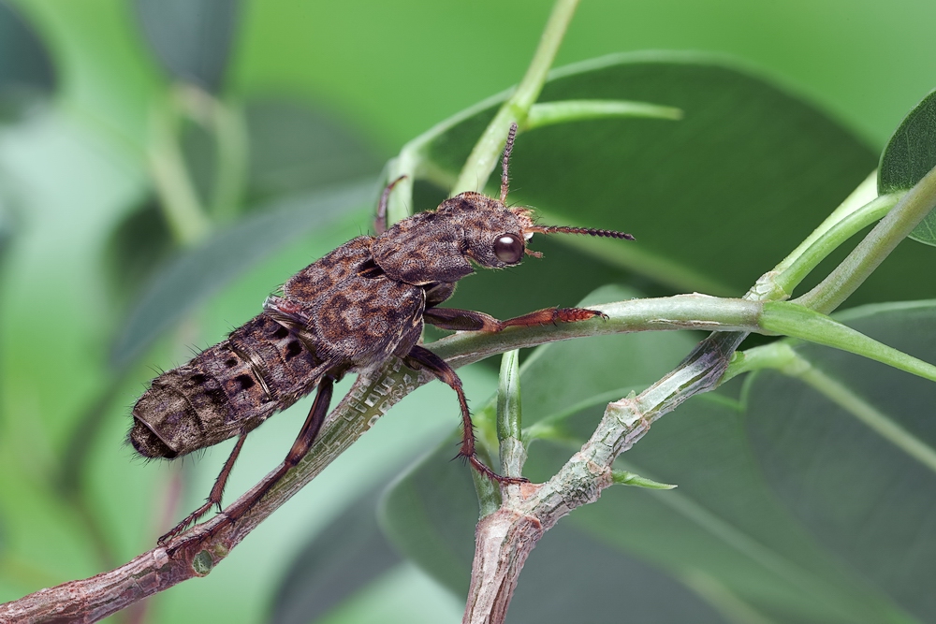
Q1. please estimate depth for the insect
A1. 1.6 inches

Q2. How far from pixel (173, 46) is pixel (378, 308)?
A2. 0.7 inches

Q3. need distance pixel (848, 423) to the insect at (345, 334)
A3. 0.6 inches

